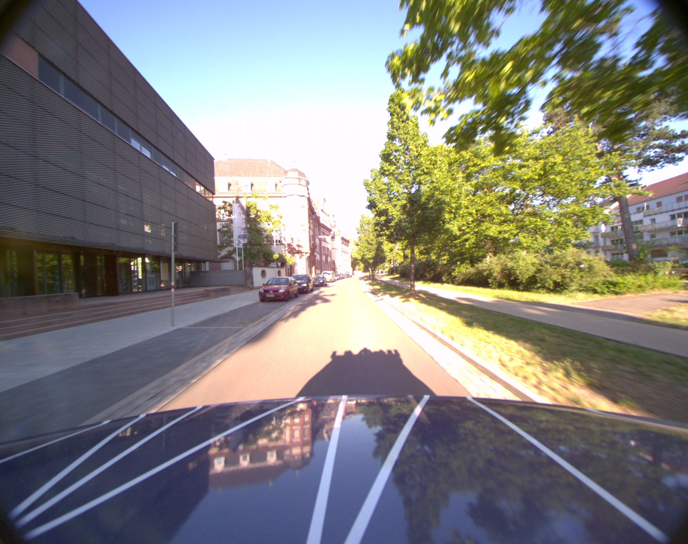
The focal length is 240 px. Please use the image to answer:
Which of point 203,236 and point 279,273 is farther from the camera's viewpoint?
point 279,273

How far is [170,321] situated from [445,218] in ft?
37.8

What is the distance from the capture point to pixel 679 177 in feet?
138

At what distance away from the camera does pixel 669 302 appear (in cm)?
747

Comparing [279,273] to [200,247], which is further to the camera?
[279,273]

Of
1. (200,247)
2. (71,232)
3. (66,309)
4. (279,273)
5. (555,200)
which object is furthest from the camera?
(279,273)

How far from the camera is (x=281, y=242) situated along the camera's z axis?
41.3 meters

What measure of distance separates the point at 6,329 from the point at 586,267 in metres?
19.0

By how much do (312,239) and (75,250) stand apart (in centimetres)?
3904

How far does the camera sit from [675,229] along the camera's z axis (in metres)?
38.4

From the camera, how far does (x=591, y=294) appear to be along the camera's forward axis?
30.3ft

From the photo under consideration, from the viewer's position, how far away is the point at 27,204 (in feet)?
31.1

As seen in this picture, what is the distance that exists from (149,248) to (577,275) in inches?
926

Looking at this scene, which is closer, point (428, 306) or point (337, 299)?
point (428, 306)

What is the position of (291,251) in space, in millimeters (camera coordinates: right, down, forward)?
(-9197, -3855, 40844)

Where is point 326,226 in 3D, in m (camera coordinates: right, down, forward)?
(-5.48, -13.95, 70.88)

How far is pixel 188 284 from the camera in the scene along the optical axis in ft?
75.2

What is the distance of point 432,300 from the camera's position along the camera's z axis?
1215 centimetres

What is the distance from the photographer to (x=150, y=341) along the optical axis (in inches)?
251

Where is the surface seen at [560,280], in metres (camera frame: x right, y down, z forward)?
(8.90, 0.25, 10.00)

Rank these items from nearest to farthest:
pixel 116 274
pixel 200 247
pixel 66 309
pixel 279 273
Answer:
pixel 66 309, pixel 116 274, pixel 200 247, pixel 279 273

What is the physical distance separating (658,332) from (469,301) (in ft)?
19.9

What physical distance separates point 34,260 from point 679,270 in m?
38.0
